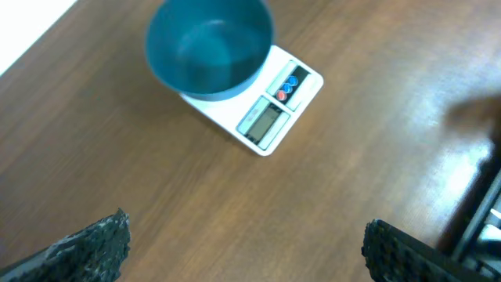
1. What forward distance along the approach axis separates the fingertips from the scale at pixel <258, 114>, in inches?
11.3 in.
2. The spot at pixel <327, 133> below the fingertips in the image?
No.
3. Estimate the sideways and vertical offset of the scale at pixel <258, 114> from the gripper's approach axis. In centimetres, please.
Right: 1.1 cm and down: 5.9 cm.
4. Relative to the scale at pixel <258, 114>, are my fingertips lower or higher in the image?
Lower.
